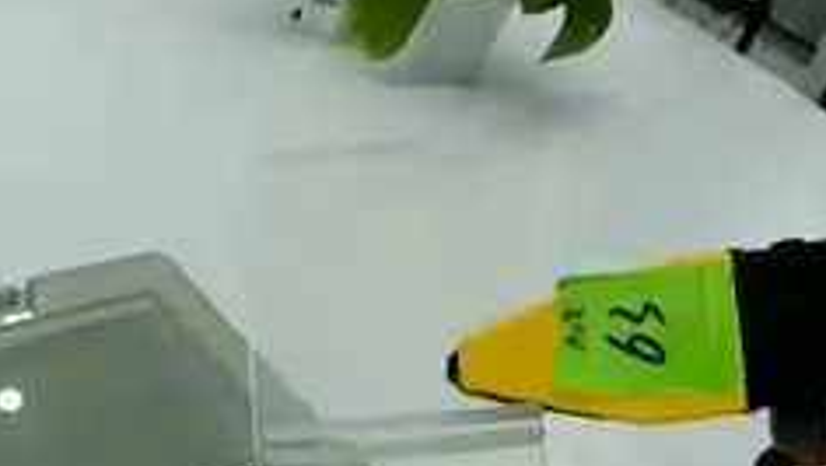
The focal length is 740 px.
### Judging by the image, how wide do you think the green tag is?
roughly 1.9cm

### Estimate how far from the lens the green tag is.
roughly 11.0cm

